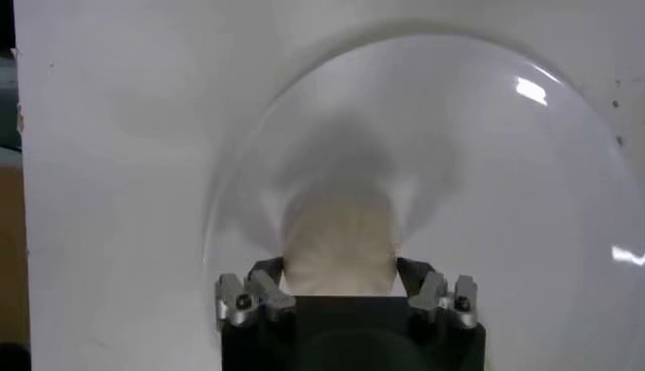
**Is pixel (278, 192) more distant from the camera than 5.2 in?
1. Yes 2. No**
1

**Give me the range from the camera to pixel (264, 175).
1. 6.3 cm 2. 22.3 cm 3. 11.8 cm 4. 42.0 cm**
2

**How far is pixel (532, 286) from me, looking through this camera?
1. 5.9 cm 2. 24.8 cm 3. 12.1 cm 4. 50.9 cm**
2

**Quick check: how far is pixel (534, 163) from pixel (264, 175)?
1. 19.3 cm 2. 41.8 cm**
1

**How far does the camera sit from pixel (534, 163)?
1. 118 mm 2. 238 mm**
2

